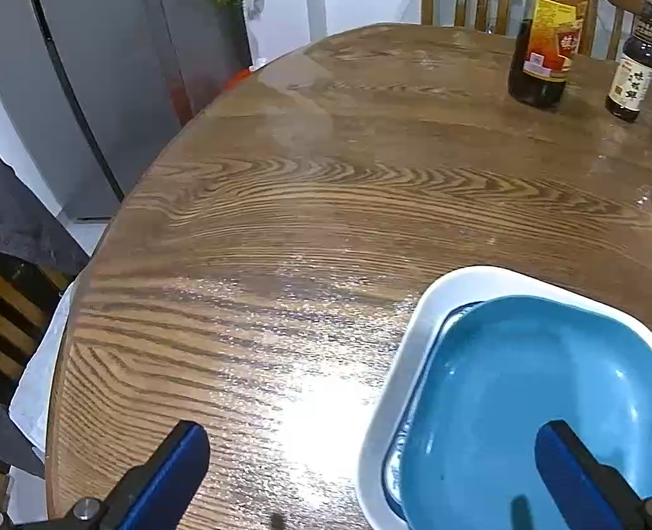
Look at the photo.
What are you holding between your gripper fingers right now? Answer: Nothing, the gripper is open.
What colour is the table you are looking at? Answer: The table is brown.
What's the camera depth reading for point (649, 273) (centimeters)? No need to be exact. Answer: 21
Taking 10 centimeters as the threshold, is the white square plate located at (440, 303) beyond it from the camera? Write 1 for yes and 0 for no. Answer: 1
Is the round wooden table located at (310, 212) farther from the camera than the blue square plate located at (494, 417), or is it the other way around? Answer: round wooden table
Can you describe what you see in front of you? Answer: I see a shiny wooden table with a blue square dish stacked on other dishware in front of me, and two dark bottles with labels standing near the far edge.
